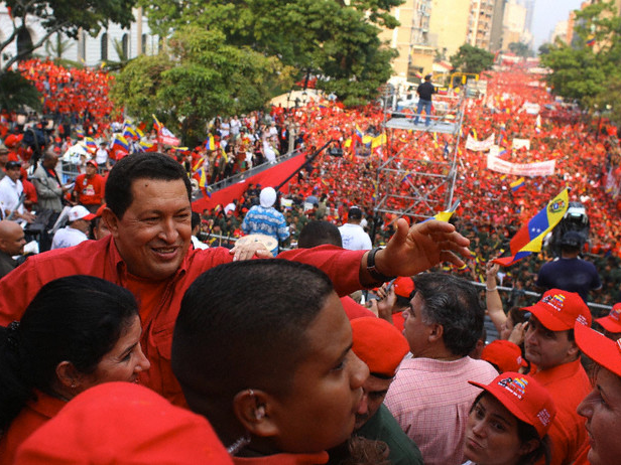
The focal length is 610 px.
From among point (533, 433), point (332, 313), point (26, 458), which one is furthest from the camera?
point (533, 433)

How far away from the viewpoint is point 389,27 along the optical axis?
110 ft

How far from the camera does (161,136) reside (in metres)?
14.3

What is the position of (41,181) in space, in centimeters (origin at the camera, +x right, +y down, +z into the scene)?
(-351, -67, 800)

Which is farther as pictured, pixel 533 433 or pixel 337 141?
pixel 337 141

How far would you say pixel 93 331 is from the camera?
150cm

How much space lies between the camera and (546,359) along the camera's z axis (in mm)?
2920

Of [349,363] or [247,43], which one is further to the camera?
[247,43]

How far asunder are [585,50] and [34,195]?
44.2 meters

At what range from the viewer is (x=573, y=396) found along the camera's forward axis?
2.67m

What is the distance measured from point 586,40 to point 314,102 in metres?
26.0

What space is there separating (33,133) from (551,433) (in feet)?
46.8

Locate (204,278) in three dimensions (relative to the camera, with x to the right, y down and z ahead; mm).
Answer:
(-211, 91, 1215)

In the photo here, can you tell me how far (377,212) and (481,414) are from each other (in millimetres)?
10293

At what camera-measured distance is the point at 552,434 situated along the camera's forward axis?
2.39 meters

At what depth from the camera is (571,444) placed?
2412mm

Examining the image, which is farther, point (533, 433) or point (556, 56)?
point (556, 56)

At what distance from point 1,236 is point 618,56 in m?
45.1

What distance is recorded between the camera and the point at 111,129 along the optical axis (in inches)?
791

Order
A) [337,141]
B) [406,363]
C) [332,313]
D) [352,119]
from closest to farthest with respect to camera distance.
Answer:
1. [332,313]
2. [406,363]
3. [337,141]
4. [352,119]

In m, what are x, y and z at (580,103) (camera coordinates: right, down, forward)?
(21.35, -10.25, 48.47)

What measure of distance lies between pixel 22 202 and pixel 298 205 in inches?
308

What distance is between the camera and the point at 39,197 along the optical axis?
8023 mm
